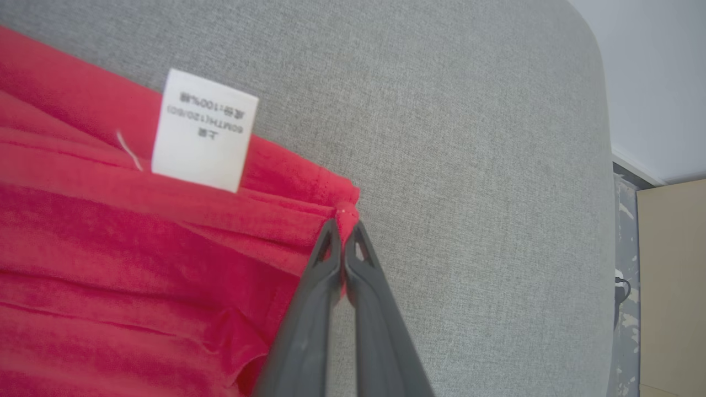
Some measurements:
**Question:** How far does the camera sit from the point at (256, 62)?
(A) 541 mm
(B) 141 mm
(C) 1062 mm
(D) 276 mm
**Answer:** (B)

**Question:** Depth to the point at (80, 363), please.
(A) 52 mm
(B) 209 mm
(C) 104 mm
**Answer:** (C)

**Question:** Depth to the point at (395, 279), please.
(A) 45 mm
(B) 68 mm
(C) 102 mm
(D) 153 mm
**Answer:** (D)

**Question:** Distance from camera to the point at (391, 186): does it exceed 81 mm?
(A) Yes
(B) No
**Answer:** (A)

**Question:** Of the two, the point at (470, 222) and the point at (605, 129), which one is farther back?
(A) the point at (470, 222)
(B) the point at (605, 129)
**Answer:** (B)

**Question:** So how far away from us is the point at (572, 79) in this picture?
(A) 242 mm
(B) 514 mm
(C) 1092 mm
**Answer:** (A)

